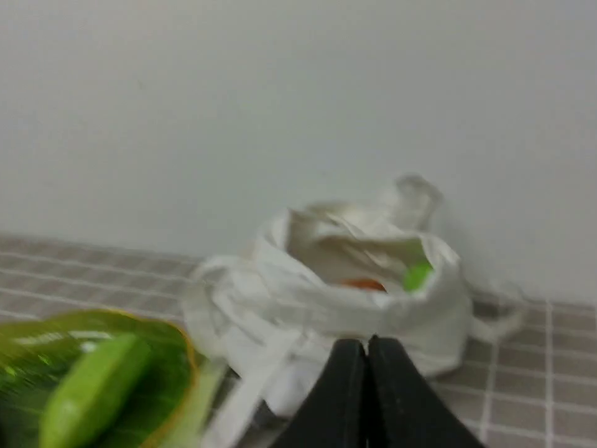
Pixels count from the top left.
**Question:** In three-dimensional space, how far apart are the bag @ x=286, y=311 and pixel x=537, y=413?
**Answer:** 21.1 centimetres

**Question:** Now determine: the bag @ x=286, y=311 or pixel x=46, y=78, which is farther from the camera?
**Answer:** Pixel x=46, y=78

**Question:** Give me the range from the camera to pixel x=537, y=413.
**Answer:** 42.9 centimetres

